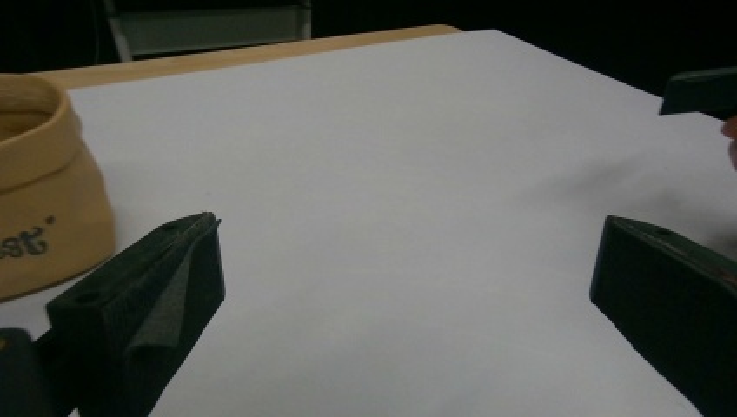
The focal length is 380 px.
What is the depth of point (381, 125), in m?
0.33
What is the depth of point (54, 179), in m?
0.15
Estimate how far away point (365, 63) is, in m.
0.43
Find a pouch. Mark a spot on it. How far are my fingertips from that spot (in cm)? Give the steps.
Where the fingertips would meet: at (401, 234), depth ≈ 11.4 cm
Pouch: at (42, 216), depth ≈ 15.6 cm
Forward = object depth − fingertip depth = 15.6 − 11.4 = 4.2 cm
Right of the fingertips ≈ -14.6 cm
Down from the fingertips ≈ -0.4 cm
Straight-line distance = √(forward² + right² + down²) = √(4.2² + (-14.6)² + (-0.4)²) = 15.2 cm
